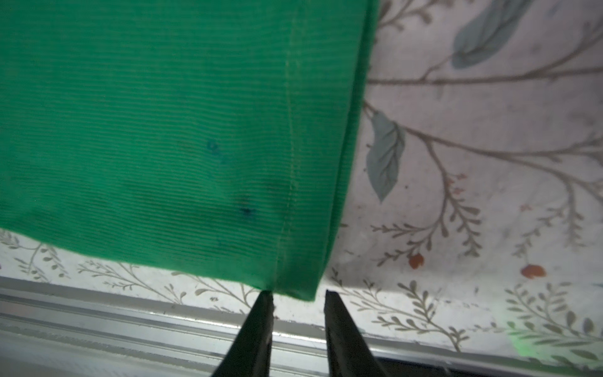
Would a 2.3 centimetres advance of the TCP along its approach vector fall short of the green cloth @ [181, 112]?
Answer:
no
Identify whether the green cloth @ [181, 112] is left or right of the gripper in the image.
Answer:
left
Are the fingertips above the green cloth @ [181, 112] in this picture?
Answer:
no
